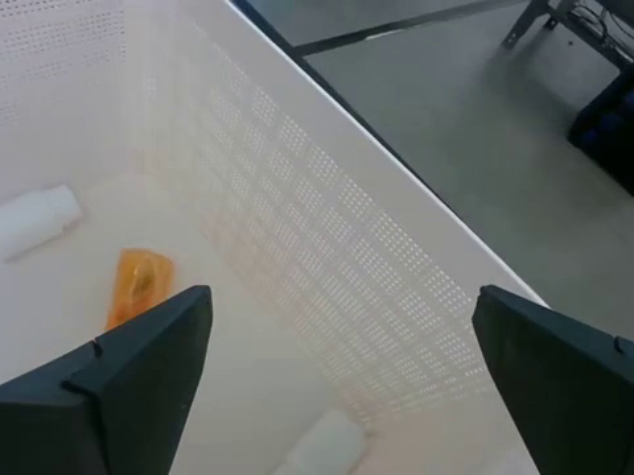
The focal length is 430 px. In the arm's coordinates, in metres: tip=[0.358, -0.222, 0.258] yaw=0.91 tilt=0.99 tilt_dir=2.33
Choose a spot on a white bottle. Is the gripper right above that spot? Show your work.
White bottle: pixel (28, 217)
Where the gripper would land: (248, 453)
Offset right in the image ≈ -0.189 m
Offset up in the image ≈ 0.153 m
Image right, in the arm's axes = (cos(yaw), sin(yaw)) = (cos(0.91), sin(0.91)) = (0.614, 0.790)
Image up, in the arm's axes = (-sin(yaw), cos(yaw)) = (-0.790, 0.614)
Move = offset right × image right + offset up × image up = -0.189 × (0.614, 0.790) + 0.153 × (-0.790, 0.614) = (-0.237, -0.055) m
Goal = tip + move = (0.358, -0.222) + (-0.237, -0.055) = (0.121, -0.277) m
Distance to move = √((-0.237)² + (-0.055)²) = 0.243 m
Lined up (within 0.02 m)? 0.243 ≥ 0.02, so no
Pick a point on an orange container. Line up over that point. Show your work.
Orange container: pixel (138, 285)
Where the gripper would land: (248, 453)
Offset right in the image ≈ -0.098 m
Offset up in the image ≈ 0.109 m
Image right, in the arm's axes = (cos(yaw), sin(yaw)) = (cos(0.91), sin(0.91)) = (0.614, 0.790)
Image up, in the arm's axes = (-sin(yaw), cos(yaw)) = (-0.790, 0.614)
Move = offset right × image right + offset up × image up = -0.098 × (0.614, 0.790) + 0.109 × (-0.790, 0.614) = (-0.146, -0.010) m
Goal = tip + move = (0.358, -0.222) + (-0.146, -0.010) = (0.212, -0.232) m
Distance to move = √((-0.146)² + (-0.010)²) = 0.146 m
Lined up to begin with (within 0.02 m)? 0.146 ≥ 0.02, so no
